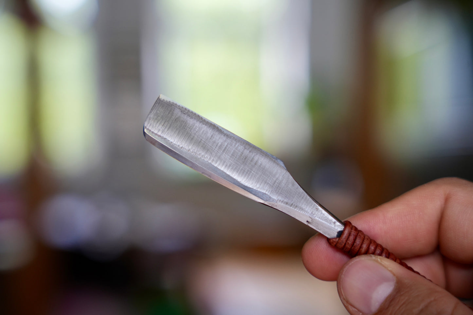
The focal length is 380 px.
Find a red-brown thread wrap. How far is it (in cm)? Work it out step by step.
Position in the image: (363, 244)
Edge pixels: (327, 238), (424, 276)
Apparent size = √((424 - 327)² + (276 - 238)²) = 104 px
Physical size ≈ 3.2 cm
Distance = focal length · physical size / apparent size = 380 · 3.2 / 104 = 11.7 cm
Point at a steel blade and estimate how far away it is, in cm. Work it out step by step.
Position in the image: (234, 163)
Edge pixels: (150, 112), (342, 230)
Apparent size = √((342 - 150)² + (230 - 112)²) = 225 px
Physical size ≈ 6.3 cm
Distance = focal length · physical size / apparent size = 380 · 6.3 / 225 = 10.6 cm
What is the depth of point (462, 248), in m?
0.153
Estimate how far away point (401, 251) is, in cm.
16.4
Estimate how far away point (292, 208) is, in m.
0.112
